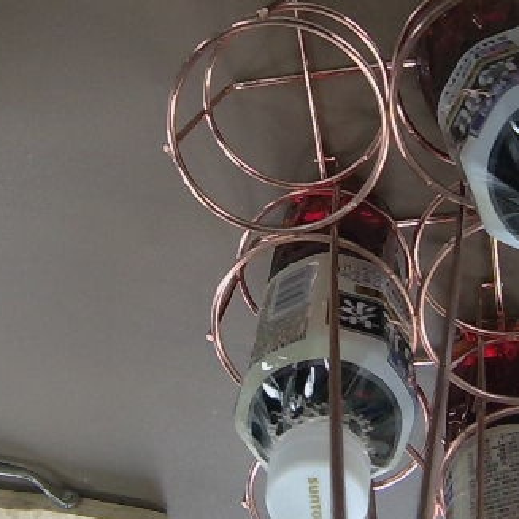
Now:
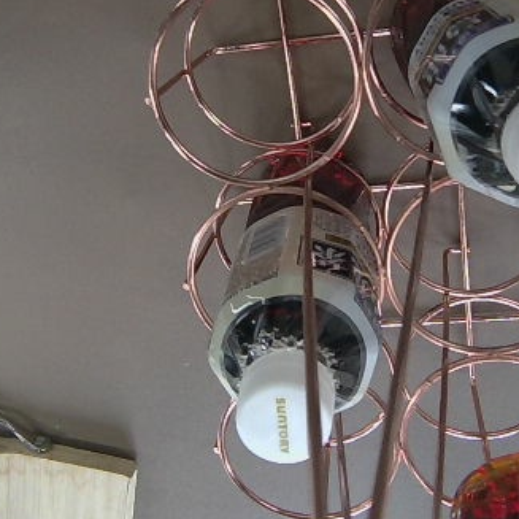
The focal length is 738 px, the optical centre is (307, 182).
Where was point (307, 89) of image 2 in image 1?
[329, 123]
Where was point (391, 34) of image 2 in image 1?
[416, 65]
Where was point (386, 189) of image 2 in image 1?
[415, 227]
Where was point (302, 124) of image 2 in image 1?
[326, 160]
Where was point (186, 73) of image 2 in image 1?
[205, 114]
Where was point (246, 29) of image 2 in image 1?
[265, 63]
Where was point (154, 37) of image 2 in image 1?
[173, 83]
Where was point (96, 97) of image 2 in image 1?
[112, 144]
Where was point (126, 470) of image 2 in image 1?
out of view
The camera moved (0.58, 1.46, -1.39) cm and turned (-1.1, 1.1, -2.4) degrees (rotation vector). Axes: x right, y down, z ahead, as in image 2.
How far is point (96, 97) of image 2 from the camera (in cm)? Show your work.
In image 1: (112, 144)
Lens distortion: small
Corrected for the turn = (112, 144) rotated by (1.1, -1.1, 2.4) degrees = (99, 121)
Shift in y = 121 - 97 = 24 px
Pixels from centre = 121 - 182 = -61 px
Depth = (focal length * move down - pixels from centre * move ahead) / shift = (738 * 1.46 - (-61) * (-1.39)) / 24 = (1077.48 - 84.79) / 24 = 992.69 / 24 = 41.4 cm
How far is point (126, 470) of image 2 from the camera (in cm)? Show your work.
In image 1: out of view, so can't triangulate
Depth ~ 49.8 cm
